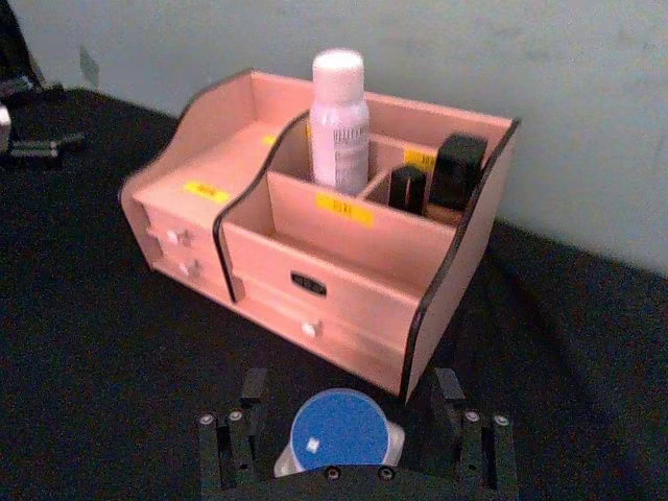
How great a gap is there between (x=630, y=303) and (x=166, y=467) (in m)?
0.387

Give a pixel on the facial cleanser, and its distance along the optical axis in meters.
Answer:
[340,116], 0.285 meters

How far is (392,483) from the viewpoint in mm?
100

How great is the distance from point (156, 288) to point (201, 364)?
0.105 meters

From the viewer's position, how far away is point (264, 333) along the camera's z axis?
343mm

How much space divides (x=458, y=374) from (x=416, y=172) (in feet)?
0.501

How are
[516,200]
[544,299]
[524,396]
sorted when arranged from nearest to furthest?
1. [524,396]
2. [544,299]
3. [516,200]

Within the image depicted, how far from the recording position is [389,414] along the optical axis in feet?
0.947

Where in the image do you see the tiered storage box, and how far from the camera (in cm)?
(313, 261), 27.4 cm

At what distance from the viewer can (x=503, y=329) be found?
0.335 m

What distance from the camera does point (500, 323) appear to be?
0.339m

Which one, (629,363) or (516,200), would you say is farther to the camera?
(516,200)

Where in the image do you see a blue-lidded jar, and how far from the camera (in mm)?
(340,429), 221 mm

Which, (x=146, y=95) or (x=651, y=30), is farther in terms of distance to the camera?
(x=146, y=95)

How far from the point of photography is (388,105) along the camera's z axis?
0.364 meters

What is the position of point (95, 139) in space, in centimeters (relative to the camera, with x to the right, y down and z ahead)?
(-36.7, -17.3, 63.5)

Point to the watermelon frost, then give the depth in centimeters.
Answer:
[457, 166], 26.2 centimeters

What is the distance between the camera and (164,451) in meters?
0.273

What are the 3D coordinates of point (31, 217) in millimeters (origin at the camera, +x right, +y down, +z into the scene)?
(-354, -39, 481)

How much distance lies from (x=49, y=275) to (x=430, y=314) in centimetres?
37.5

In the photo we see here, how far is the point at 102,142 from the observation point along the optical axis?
628mm
